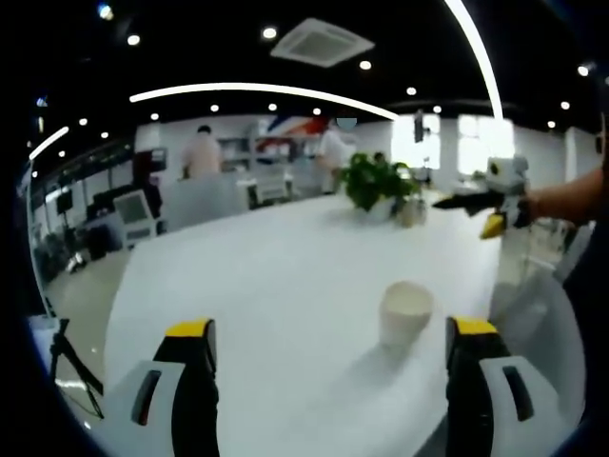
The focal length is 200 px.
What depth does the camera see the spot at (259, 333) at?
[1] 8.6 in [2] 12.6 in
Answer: [2] 12.6 in
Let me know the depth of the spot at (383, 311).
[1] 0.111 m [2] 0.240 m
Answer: [2] 0.240 m
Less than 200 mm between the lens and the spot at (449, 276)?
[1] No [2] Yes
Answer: [1] No
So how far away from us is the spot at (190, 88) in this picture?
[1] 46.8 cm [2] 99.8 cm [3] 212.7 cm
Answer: [3] 212.7 cm
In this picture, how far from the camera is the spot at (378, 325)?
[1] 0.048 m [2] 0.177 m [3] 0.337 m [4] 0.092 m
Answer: [3] 0.337 m
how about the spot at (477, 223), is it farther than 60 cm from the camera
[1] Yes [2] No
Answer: [1] Yes
